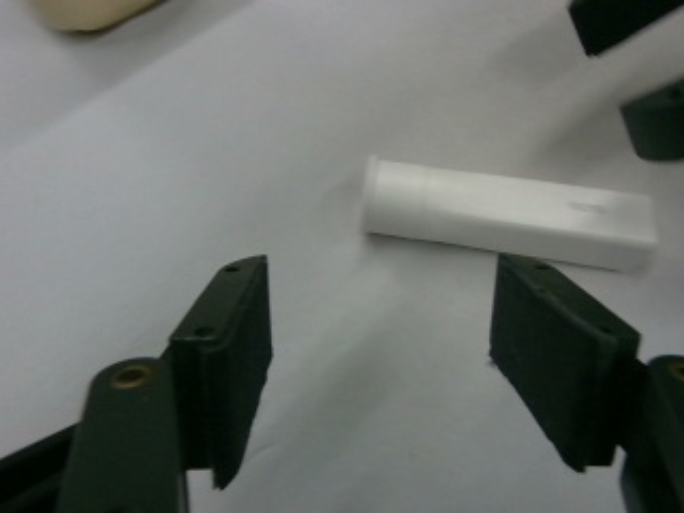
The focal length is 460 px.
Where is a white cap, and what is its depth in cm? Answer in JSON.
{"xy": [509, 214], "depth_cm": 14.0}
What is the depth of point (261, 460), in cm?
13.0
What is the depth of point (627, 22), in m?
0.152
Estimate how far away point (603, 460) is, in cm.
7.3
